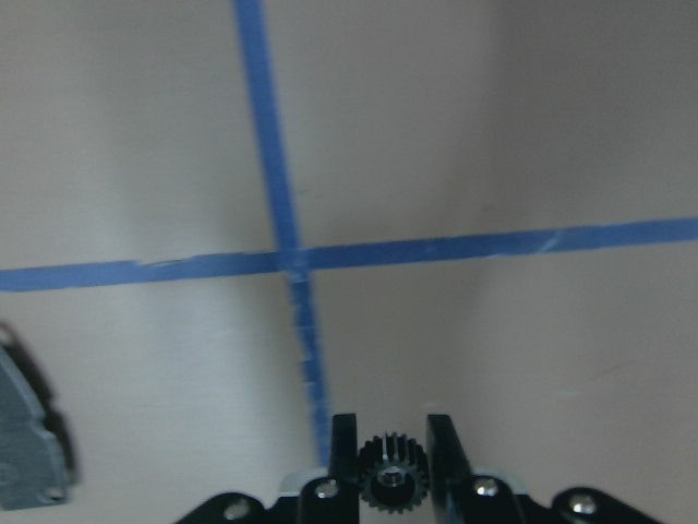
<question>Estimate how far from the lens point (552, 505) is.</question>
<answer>107 mm</answer>
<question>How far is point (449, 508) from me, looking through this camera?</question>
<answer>120 mm</answer>
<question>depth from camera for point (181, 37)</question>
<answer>179 mm</answer>
